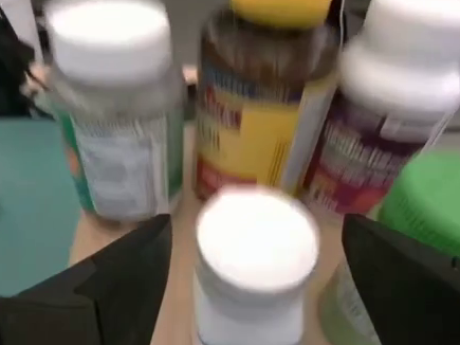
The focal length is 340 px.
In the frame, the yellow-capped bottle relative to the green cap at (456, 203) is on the left.
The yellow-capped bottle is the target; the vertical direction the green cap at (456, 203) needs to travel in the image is up.
